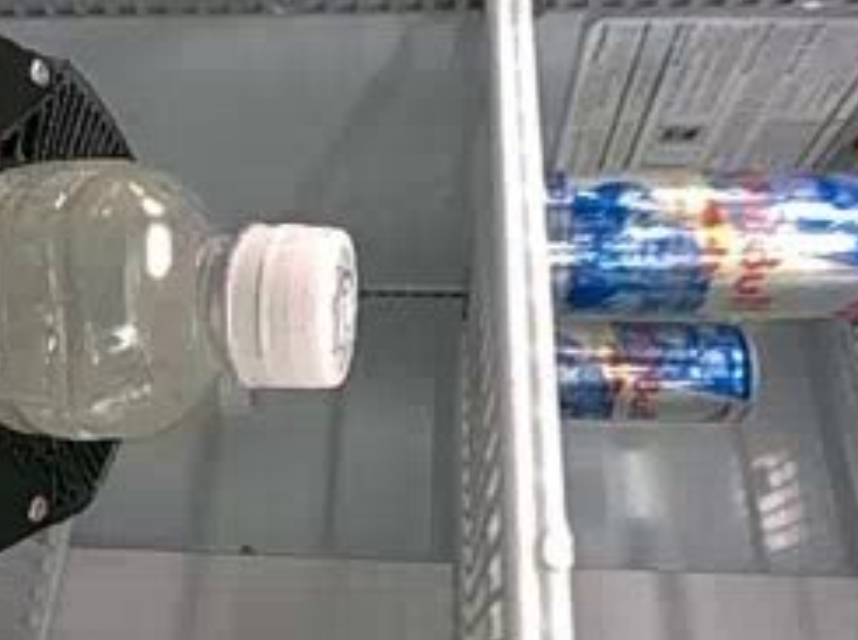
Does the width of the white cap near (288, 278) exceed 9.6 millimeters? Return a boolean. -> True
Give the 3D distance separating the bottle near (33, 299) and the white cap near (288, 278). [mm] -> approx 43 millimeters
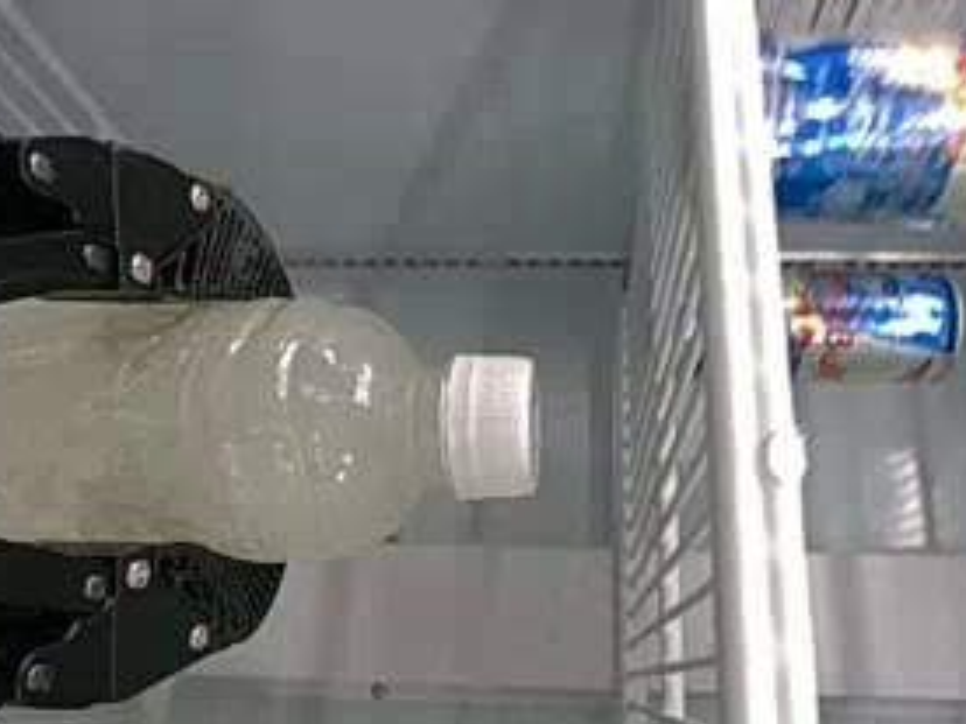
Give the 3D distance separating the bottle near (250, 428) and the white cap near (491, 403). [mm] -> approx 47 millimeters
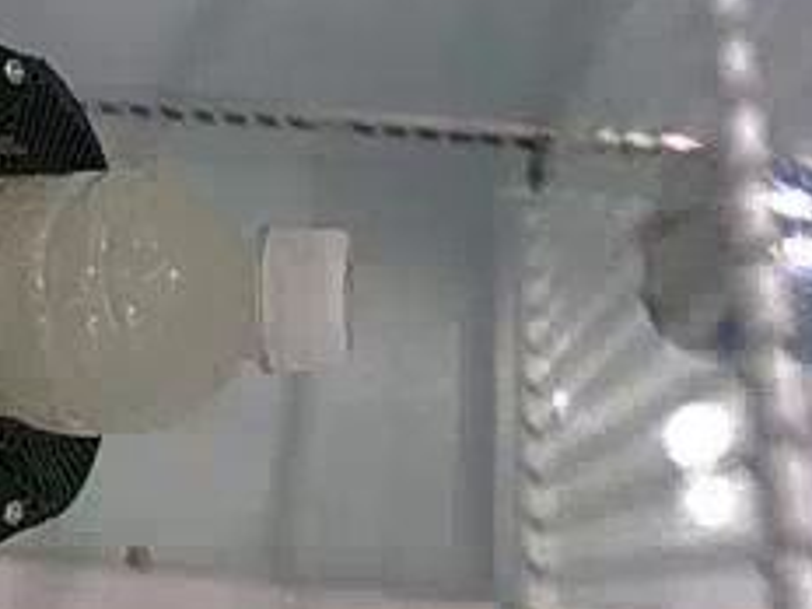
Give the 3D distance separating the bottle near (68, 302) and the white cap near (306, 253). [mm] -> approx 47 millimeters
